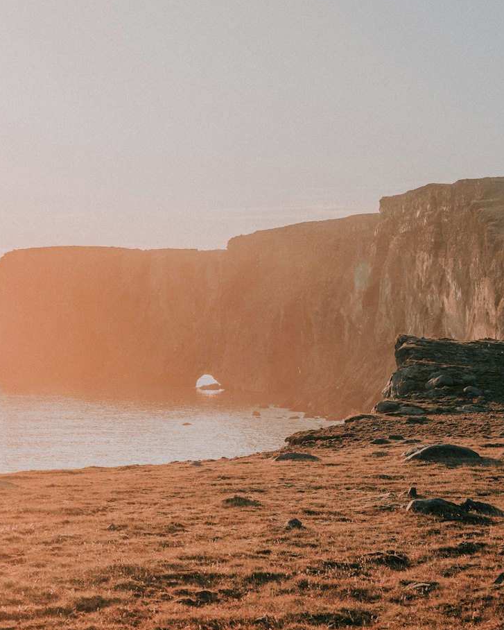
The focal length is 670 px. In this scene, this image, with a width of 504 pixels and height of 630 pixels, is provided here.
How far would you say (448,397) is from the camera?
46248mm

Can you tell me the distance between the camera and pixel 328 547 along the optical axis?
1860cm

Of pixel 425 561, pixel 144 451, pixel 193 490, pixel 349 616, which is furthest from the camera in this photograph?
pixel 144 451

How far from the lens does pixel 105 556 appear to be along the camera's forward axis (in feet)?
58.5

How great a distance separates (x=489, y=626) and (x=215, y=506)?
12.8 m

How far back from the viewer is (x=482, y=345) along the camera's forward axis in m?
56.3

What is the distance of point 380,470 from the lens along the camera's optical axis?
29.6 meters

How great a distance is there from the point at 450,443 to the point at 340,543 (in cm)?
1852

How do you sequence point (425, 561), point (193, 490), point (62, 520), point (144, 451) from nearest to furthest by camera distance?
point (425, 561) → point (62, 520) → point (193, 490) → point (144, 451)

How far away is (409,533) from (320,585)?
193 inches

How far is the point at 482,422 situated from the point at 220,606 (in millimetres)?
29324

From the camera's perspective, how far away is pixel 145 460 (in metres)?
70.5

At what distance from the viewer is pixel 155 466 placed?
38951 millimetres

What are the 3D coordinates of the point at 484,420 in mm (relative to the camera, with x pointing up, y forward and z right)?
(-6227, 40556, 13603)

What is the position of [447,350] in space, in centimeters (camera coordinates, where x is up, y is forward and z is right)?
(-280, 5445, 1541)

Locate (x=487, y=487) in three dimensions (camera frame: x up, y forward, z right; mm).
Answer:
(-6295, 25241, 8549)

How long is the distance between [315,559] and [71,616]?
6491mm

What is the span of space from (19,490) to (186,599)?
17.4 m

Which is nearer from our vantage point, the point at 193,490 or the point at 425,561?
the point at 425,561

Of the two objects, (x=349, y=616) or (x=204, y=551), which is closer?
(x=349, y=616)

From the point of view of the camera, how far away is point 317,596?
49.4ft

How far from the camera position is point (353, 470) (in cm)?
3039

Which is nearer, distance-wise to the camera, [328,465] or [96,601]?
[96,601]
